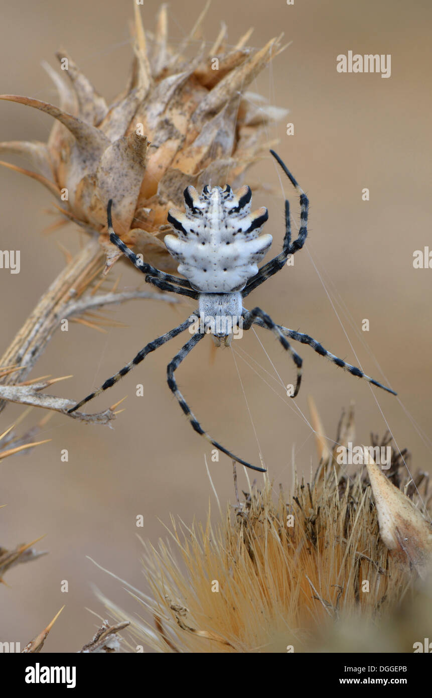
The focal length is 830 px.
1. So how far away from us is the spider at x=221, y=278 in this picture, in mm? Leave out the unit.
115
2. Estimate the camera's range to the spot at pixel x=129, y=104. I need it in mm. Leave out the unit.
112
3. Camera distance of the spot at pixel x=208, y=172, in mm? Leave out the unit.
110
